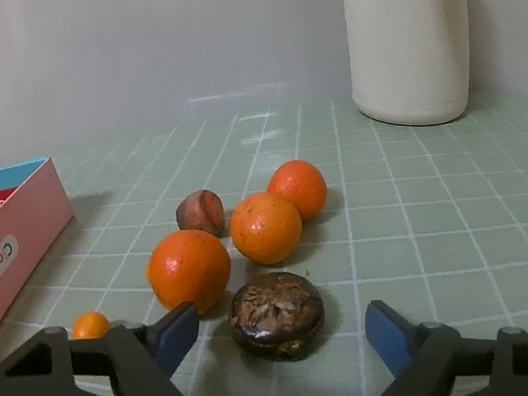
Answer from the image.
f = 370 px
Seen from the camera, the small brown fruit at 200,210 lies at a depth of 217 mm.
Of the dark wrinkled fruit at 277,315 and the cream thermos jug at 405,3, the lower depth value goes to the dark wrinkled fruit.
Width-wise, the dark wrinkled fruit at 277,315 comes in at 40 mm.
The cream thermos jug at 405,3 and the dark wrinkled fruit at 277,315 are 280 mm apart.
